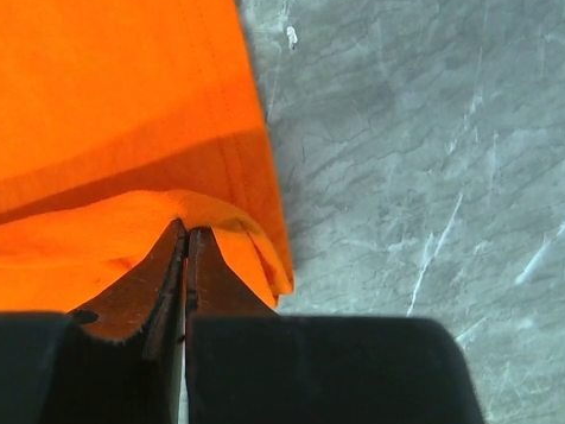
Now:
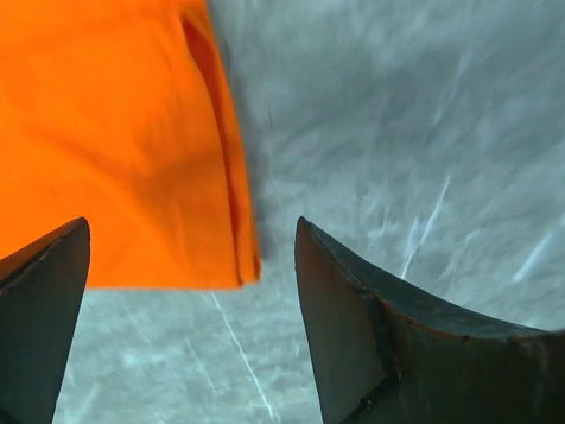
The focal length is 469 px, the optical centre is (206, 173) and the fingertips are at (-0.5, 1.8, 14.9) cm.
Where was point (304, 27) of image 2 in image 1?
[335, 74]
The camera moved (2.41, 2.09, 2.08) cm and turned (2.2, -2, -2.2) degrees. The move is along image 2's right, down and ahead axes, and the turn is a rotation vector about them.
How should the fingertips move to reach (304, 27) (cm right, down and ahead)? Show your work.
In image 1: (335, 74)
Lens distortion: small
Without the rotation = (335, 74) rotated by (-2.2, 2, 2.2) degrees = (355, 97)
Shift in y = 97 − 27 = 70 px
Pixels from centre = 97 − 173 = -76 px
Depth = (focal length × move down − pixels from centre × move ahead) ÷ shift = (469 × 2.09 − (-76) × 2.08) ÷ 70 = (980.21 − (-158.08)) ÷ 70 = 1138.29 ÷ 70 = 16.3 cm
Right of the camera = (x − centre x) × depth ÷ focal length = (304 − 206) × 16.3 ÷ 469 = 3.4 cm
Down from the camera = (y − centre y) × depth ÷ focal length = (27 − 173) × 16.3 ÷ 469 = -5.1 cm
Offset = (right, down, depth) − fingertips = (3.4, -5.1, 16.3) − (-0.5, 1.8, 14.9) = (3.9, -6.9, 1.4) cm
Is that point where the fingertips would close? no
